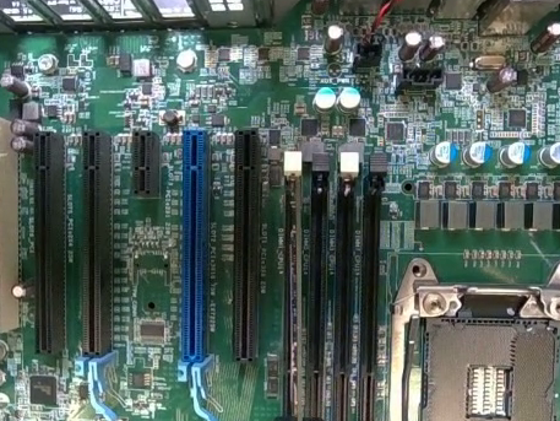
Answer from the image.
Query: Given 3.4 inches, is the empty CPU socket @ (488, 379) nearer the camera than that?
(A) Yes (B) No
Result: (B)
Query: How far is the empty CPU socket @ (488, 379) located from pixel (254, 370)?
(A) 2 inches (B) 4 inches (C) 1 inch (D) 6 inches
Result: (B)
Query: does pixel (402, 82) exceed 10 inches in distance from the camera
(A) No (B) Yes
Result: (A)
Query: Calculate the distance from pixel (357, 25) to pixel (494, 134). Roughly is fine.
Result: 3 inches
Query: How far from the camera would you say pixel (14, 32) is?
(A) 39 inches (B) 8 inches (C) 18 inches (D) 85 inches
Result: (B)
